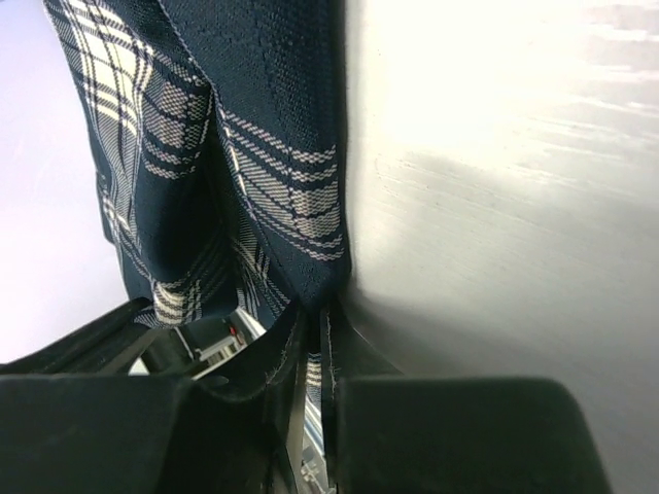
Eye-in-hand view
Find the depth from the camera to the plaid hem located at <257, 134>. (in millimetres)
98
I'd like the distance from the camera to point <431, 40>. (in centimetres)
6.2
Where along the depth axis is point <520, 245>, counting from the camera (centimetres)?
6.8
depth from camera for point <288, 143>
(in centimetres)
9.4
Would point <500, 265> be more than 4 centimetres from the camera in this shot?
yes
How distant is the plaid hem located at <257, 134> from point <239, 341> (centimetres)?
50.5
